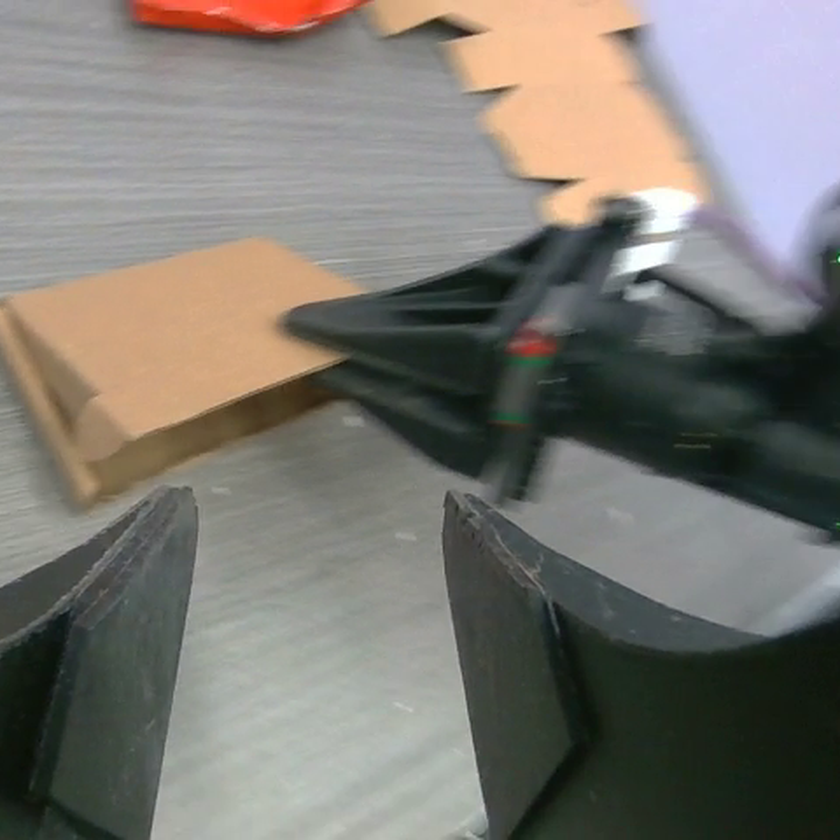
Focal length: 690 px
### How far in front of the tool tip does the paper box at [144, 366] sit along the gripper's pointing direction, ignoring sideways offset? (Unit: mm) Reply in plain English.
Estimated 85 mm.

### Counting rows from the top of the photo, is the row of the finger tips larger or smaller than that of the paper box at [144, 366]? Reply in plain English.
The row number is larger for the finger tips.

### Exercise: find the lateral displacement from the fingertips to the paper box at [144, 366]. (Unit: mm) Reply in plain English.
My estimate is 61 mm to the left.

